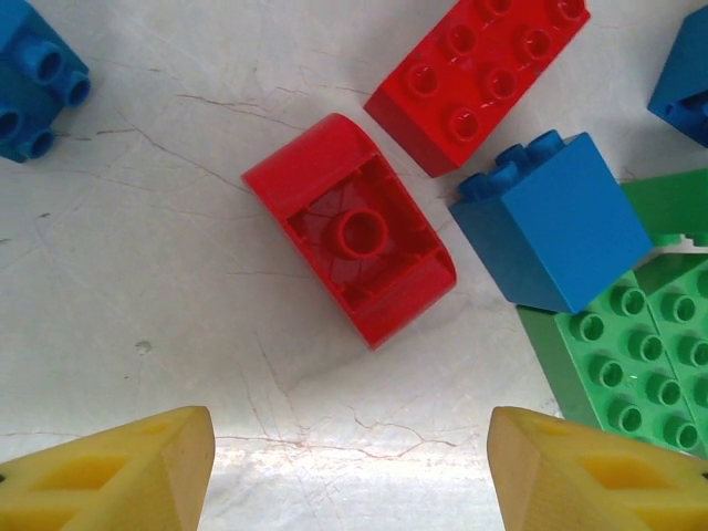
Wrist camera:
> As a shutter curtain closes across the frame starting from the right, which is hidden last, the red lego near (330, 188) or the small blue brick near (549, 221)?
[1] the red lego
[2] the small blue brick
1
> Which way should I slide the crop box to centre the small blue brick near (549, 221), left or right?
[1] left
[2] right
2
